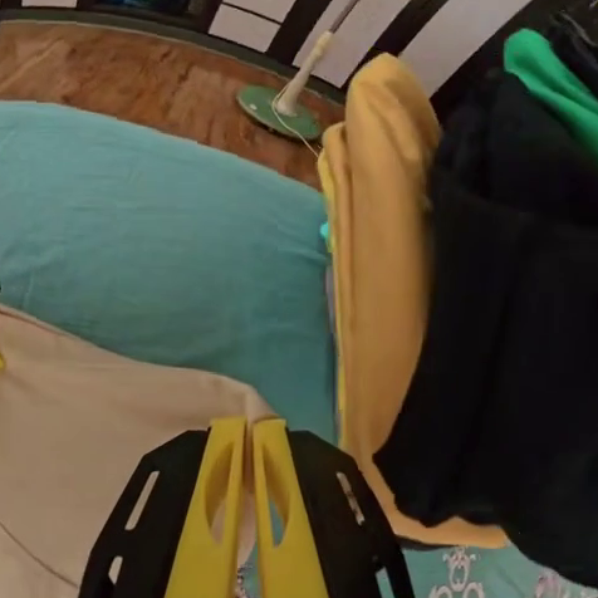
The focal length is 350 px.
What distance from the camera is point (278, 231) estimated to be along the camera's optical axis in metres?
0.43

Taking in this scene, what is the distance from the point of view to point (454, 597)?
11.64 inches

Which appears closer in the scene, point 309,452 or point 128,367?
point 309,452

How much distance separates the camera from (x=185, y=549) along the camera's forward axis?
0.188 ft

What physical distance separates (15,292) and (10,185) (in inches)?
5.61

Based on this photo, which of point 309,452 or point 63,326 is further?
point 63,326

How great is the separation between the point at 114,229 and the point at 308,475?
32.1 cm

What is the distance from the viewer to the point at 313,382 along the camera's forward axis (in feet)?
1.13

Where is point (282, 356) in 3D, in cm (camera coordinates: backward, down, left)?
(-34.2, 5.5, 1.6)

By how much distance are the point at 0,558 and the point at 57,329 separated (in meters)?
0.18

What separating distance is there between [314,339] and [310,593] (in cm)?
32.3

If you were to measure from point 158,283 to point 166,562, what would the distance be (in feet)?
0.94

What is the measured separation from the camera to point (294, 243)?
433 mm

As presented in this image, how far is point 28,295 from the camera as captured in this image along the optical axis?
9.63 inches

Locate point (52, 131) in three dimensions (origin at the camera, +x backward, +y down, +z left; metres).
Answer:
(-0.362, -0.234, 0.281)

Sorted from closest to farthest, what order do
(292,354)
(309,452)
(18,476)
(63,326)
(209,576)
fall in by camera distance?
(209,576)
(309,452)
(18,476)
(63,326)
(292,354)

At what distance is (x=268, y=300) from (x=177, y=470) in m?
0.29

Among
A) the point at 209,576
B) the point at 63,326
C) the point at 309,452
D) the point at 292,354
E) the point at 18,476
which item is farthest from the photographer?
the point at 292,354

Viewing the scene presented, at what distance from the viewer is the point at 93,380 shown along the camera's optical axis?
0.23 metres

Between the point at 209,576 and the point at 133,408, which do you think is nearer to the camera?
the point at 209,576

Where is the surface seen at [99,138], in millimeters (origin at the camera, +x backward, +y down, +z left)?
(-386, -214, 226)

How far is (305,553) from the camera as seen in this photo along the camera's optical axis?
0.199 ft

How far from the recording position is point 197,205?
0.39m
